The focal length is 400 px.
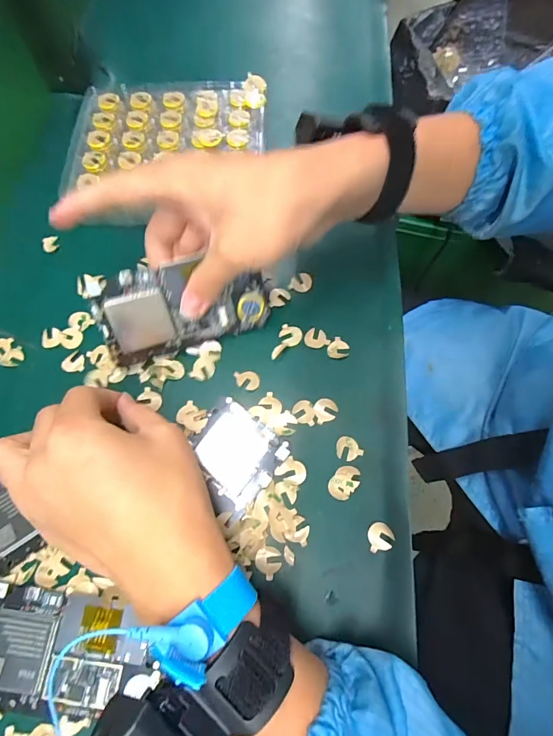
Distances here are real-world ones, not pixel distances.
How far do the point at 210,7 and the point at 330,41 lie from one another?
0.555ft

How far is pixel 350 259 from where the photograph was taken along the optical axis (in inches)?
13.28

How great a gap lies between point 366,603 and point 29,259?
0.396m

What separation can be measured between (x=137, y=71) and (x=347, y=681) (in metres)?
0.598

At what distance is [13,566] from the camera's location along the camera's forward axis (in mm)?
257

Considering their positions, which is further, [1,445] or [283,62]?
[283,62]

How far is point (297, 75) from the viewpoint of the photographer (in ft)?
1.434

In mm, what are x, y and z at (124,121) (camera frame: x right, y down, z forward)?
(-142, -229, 373)

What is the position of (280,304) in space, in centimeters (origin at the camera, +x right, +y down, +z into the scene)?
(0.4, -5.3, 33.3)

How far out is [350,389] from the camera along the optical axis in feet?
1.008

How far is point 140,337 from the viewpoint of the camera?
29.5cm

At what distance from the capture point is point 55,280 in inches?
13.77

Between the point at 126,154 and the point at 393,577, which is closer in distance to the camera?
the point at 393,577

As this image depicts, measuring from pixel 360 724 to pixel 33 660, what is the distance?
198 mm

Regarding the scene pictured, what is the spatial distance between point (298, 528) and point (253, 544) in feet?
0.106

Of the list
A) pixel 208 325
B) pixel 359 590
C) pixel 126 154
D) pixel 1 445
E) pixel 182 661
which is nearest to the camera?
pixel 182 661

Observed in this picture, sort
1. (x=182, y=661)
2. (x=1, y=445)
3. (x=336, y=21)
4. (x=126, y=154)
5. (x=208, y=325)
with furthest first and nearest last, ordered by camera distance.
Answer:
(x=336, y=21) → (x=126, y=154) → (x=208, y=325) → (x=1, y=445) → (x=182, y=661)

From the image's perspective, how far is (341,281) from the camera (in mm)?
340

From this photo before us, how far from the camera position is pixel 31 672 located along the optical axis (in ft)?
0.765

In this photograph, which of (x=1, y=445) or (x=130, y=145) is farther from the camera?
(x=130, y=145)

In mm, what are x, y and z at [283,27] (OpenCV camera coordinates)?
(8, -402, 482)

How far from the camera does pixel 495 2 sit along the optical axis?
59.0 centimetres

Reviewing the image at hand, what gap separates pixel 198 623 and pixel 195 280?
203mm
